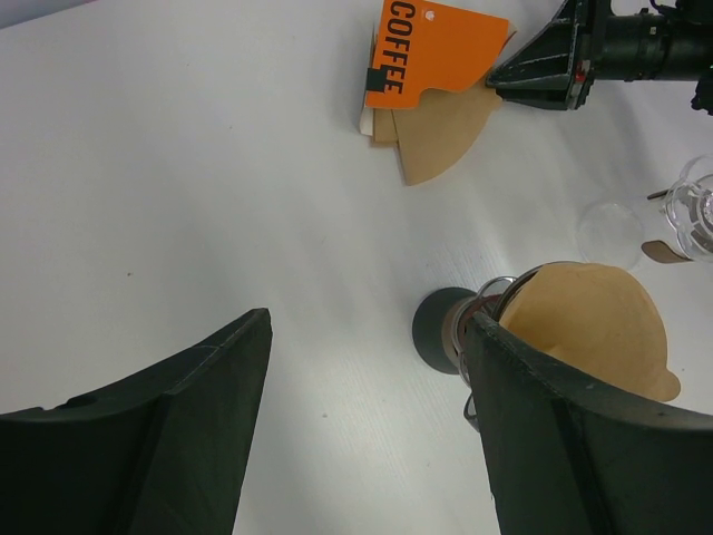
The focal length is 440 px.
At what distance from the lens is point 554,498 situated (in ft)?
0.26

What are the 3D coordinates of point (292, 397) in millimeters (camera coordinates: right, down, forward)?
(-70, 129, 435)

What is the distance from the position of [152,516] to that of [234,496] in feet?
0.14

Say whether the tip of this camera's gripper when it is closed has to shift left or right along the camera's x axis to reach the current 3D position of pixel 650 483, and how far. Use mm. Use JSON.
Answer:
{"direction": "right", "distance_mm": 35}

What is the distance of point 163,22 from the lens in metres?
0.45

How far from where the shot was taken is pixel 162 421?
7.4cm

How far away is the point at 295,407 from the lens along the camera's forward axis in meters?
0.43

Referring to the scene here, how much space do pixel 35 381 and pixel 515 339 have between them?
0.46 meters

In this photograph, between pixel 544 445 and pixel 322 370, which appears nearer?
pixel 544 445

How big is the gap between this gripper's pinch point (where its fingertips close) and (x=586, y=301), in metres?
0.17

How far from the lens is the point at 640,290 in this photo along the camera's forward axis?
9.97 inches

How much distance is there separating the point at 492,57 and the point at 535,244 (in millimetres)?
200

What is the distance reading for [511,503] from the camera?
0.10 meters

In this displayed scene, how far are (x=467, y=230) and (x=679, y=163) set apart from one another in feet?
0.92

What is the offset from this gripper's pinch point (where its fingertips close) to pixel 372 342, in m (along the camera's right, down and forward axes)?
(0.010, 0.058, 0.301)

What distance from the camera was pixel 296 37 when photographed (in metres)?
0.47

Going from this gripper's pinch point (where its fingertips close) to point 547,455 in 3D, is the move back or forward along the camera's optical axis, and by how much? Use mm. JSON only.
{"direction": "back", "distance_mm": 69}

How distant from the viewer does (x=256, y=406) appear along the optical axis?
13.7 cm

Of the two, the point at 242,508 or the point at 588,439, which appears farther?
the point at 242,508

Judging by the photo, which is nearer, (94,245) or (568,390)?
(568,390)

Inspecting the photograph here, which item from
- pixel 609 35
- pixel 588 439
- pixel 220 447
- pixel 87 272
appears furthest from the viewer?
pixel 87 272

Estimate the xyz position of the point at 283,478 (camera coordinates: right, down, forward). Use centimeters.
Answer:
(-7.8, 20.8, 42.7)

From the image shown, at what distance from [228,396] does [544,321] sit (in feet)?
0.67

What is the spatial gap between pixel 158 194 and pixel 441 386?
0.35 metres

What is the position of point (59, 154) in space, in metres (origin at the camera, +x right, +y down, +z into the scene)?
(-0.300, -0.113, 0.427)

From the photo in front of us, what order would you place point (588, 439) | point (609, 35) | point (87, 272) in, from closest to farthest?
1. point (588, 439)
2. point (609, 35)
3. point (87, 272)

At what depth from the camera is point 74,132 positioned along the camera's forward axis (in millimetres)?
430
